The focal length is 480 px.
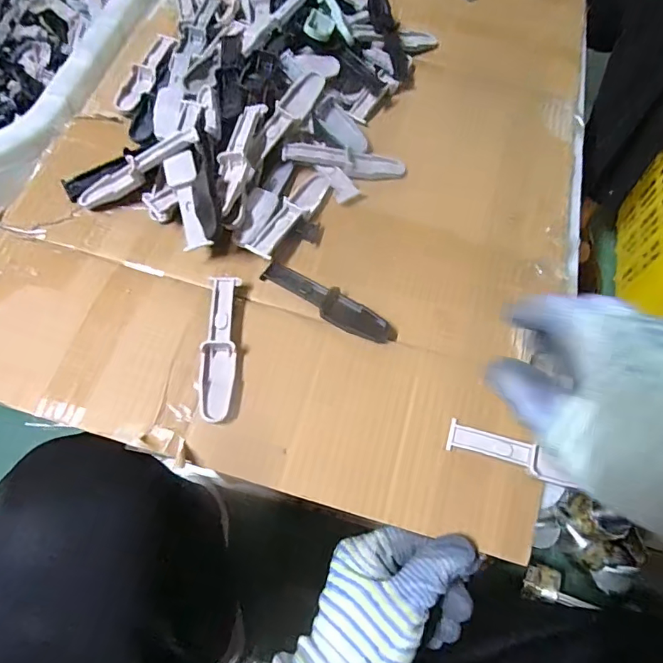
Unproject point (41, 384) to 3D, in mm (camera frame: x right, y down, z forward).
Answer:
(-190, 35, 313)

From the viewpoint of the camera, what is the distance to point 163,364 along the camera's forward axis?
32.2 cm

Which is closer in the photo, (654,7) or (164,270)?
(164,270)

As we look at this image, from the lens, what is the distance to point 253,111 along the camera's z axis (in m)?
0.37

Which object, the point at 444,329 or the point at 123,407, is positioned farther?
the point at 444,329

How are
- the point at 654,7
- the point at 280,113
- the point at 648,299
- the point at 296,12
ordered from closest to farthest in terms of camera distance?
the point at 280,113 → the point at 296,12 → the point at 654,7 → the point at 648,299

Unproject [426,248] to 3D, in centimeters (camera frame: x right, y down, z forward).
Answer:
(7.8, -6.8, 38.8)

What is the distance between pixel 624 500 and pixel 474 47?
1.595 ft

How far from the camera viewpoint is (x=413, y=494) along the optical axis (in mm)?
303

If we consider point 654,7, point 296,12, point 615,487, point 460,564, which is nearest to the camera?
point 615,487

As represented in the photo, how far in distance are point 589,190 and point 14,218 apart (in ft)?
2.54

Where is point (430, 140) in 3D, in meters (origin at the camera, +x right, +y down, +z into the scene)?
(0.092, -0.177, 0.441)

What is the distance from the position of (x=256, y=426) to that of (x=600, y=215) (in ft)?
2.96

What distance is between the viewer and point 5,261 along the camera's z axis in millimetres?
347

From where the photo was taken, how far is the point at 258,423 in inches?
12.32

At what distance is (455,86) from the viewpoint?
0.48 meters

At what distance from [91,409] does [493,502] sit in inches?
10.40

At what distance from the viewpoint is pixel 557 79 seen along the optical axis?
488 mm

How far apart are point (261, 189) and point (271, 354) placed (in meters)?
0.14

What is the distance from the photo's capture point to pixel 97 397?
1.023 feet

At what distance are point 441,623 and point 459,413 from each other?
13.0 centimetres

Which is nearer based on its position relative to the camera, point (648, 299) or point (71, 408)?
point (71, 408)

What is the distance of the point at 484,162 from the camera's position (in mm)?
431
